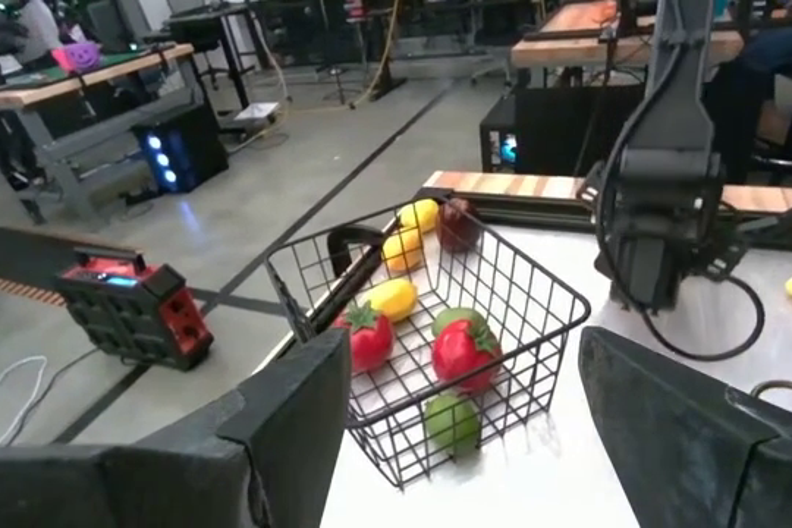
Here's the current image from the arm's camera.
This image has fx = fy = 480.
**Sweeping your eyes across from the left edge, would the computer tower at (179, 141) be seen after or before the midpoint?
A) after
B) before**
B

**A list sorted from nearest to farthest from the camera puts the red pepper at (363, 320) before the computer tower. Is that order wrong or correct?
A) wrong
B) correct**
B

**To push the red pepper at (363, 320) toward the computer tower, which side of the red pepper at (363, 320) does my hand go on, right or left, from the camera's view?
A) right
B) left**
A

